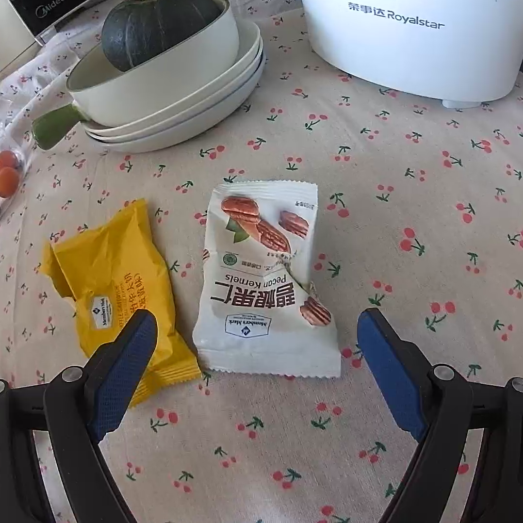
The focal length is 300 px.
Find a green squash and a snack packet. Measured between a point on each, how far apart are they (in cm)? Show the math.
Green squash: at (157, 18), depth ≈ 16.2 cm
Snack packet: at (262, 320), depth ≈ 12.5 cm
Difference in the image plane ≈ 20.3 cm
Depth difference = 16.2 - 12.5 = 3.7 cm
Distance = √(difference in the image plane² + depth difference²) = √(20.3² + 3.7²) = 20.6 cm
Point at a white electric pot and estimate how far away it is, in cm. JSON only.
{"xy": [378, 11], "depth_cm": 14.3}
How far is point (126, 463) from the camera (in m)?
0.121
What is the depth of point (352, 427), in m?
0.107
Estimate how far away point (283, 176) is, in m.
0.184
